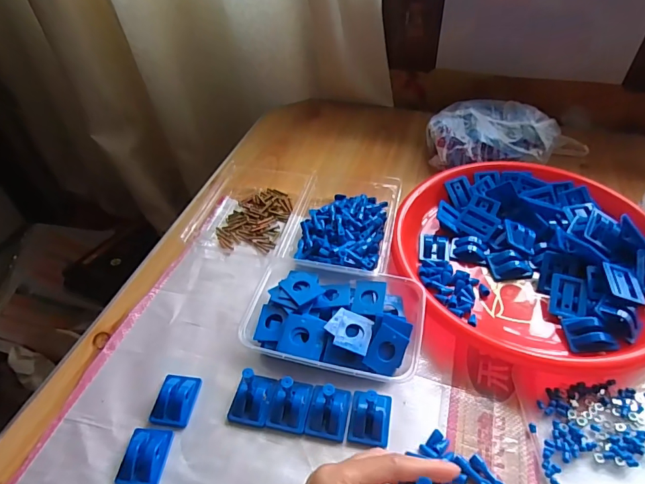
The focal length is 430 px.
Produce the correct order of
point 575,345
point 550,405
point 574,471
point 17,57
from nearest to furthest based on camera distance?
point 574,471 → point 550,405 → point 575,345 → point 17,57

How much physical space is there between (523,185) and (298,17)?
1.486 feet

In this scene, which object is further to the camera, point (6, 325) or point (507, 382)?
point (6, 325)

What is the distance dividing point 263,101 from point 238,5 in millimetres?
157

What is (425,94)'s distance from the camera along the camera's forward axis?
759 millimetres

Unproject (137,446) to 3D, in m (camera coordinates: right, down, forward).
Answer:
(-0.151, 0.166, 0.348)

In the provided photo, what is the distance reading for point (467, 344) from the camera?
41.5 centimetres

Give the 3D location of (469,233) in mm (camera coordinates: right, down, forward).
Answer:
(177, -10, 509)

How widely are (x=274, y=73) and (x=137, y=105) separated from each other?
1.017 ft

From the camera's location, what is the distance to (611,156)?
2.104 feet

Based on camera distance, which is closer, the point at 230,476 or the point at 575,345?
the point at 230,476

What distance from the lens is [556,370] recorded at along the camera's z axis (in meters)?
0.386

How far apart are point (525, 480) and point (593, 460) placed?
59 millimetres

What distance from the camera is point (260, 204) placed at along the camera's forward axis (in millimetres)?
575

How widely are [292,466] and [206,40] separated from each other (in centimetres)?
75.6

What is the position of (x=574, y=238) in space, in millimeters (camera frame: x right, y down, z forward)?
(275, -4, 458)

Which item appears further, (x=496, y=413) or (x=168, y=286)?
(x=168, y=286)

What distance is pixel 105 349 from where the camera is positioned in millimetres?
428

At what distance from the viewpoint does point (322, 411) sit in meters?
0.365

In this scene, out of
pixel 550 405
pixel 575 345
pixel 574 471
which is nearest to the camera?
pixel 574 471

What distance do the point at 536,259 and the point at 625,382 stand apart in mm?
147

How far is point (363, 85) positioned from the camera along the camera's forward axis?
2.439ft

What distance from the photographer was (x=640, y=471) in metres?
0.330
